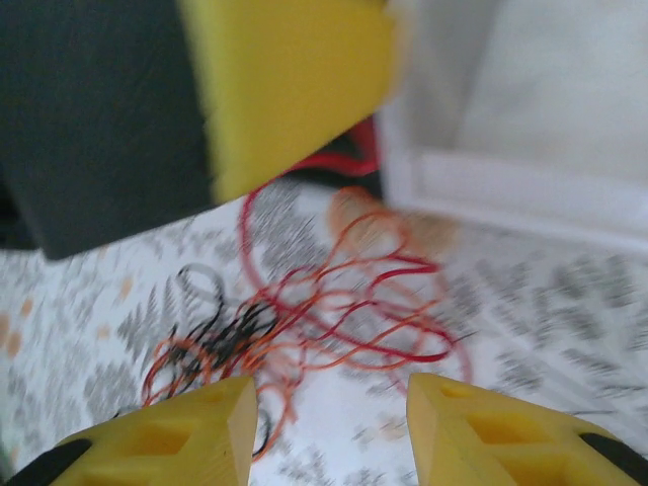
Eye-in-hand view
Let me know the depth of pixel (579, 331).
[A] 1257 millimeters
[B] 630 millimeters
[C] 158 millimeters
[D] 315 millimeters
C
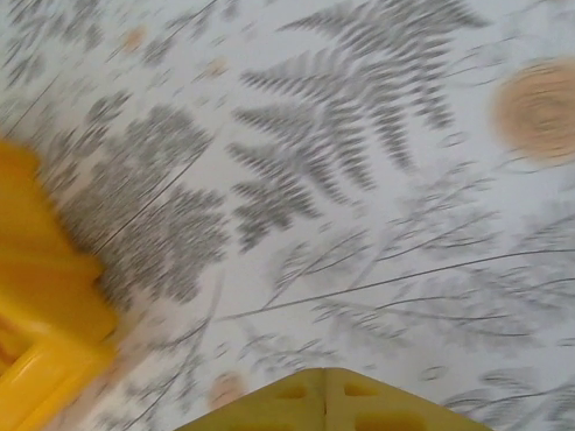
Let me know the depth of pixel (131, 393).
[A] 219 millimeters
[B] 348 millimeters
A
